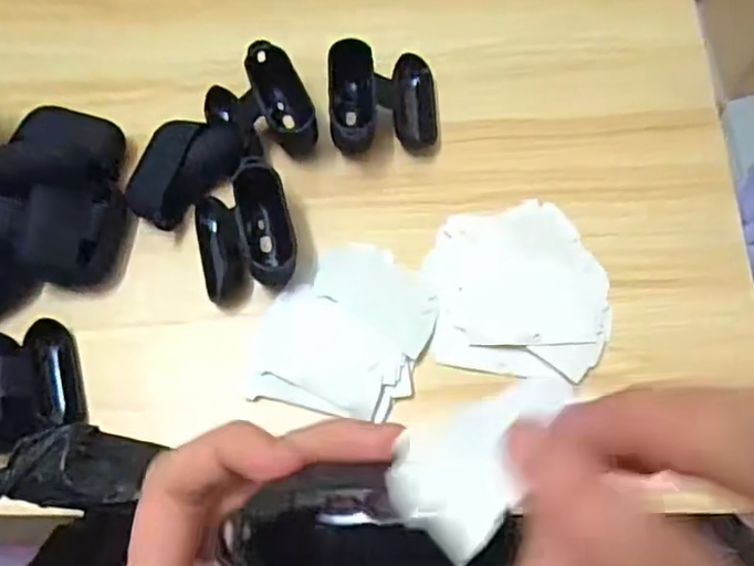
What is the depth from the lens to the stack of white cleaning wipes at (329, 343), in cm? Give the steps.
Opposite edges: (364, 245), (330, 414)
Physical size parallel to the image plane ≈ 9.3 cm
Apparent size = √((364 − 330)² + (414 − 245)²) = 172 px
Focal length ≈ 690 px
Distance from the camera = focal length × physical size ÷ apparent size = 690 × 9.3 ÷ 172 = 37.3 cm
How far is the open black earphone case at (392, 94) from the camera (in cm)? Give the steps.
Opposite edges: (355, 38), (355, 155)
Physical size parallel to the image plane ≈ 7.1 cm
Apparent size = 155 − 38 = 117 px
Distance from the camera = focal length × physical size ÷ apparent size = 690 × 7.1 ÷ 117 = 41.9 cm
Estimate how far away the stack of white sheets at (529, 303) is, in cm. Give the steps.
Opposite edges: (422, 274), (607, 275)
Physical size parallel to the image plane ≈ 10.2 cm
Apparent size = √((607 − 422)² + (275 − 274)²) = 185 px
Distance from the camera = focal length × physical size ÷ apparent size = 690 × 10.2 ÷ 185 = 38.0 cm
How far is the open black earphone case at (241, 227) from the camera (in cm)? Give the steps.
Opposite edges: (240, 167), (240, 297)
Physical size parallel to the image plane ≈ 7.2 cm
Apparent size = 297 − 167 = 130 px
Distance from the camera = focal length × physical size ÷ apparent size = 690 × 7.2 ÷ 130 = 38.2 cm
